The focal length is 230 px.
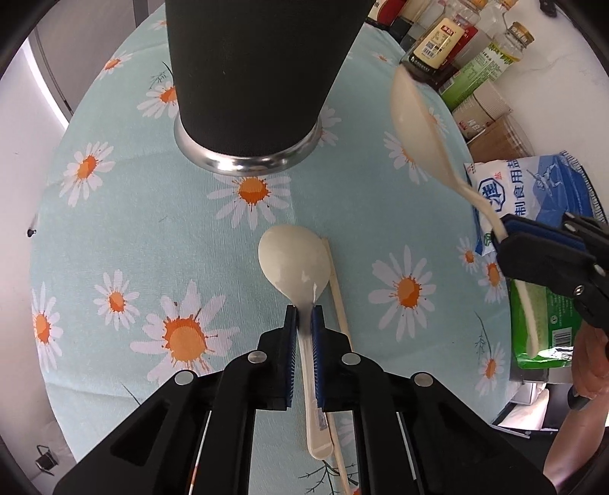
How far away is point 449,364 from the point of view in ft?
0.525

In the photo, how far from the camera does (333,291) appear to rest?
0.483 ft

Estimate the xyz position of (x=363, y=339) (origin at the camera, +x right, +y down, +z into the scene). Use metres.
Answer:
(0.038, 0.056, 0.146)

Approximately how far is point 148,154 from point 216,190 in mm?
67

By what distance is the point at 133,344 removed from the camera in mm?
108

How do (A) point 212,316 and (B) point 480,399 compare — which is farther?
(B) point 480,399

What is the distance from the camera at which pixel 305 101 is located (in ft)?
0.354

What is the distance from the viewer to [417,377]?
67 mm

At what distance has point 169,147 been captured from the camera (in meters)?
0.140

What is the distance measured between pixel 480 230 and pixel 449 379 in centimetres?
15.4

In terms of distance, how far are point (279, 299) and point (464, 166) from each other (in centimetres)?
26.0

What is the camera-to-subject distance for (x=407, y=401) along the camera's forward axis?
63 millimetres

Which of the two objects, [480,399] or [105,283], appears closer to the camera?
[105,283]

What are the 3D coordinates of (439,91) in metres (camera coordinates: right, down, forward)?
(0.202, -0.248, 0.248)

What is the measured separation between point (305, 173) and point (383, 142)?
0.090 metres

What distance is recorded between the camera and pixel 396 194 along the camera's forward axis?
17.9 cm
